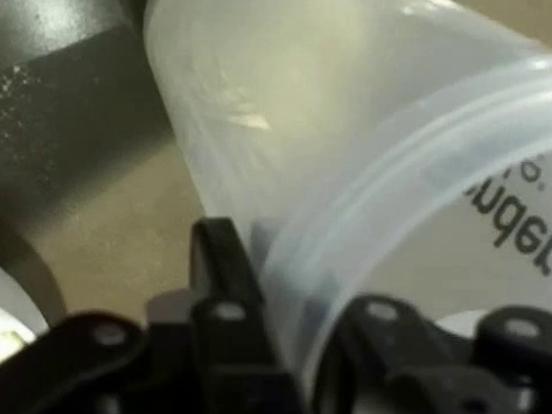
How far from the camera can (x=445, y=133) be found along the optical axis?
0.141 m

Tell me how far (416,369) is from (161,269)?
26.6cm

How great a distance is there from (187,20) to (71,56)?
79mm

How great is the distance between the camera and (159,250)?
14.46 inches

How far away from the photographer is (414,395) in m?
0.111

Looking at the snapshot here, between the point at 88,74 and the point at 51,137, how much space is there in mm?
29

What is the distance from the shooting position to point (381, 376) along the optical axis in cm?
12.2

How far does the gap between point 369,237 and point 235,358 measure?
3.6 centimetres

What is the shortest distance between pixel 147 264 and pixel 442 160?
24.5 centimetres

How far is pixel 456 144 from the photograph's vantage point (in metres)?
0.141

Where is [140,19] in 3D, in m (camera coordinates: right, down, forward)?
(-0.050, -0.069, 0.311)

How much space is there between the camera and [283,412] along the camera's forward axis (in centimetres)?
10.1

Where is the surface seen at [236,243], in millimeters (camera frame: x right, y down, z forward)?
(-8, 7, 160)

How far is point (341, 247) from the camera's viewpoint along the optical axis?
0.461 ft

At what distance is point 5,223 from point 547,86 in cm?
24.6

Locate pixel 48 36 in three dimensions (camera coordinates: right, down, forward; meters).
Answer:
(-0.082, -0.062, 0.303)

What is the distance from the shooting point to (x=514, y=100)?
0.470ft

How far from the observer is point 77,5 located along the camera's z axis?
0.300 metres
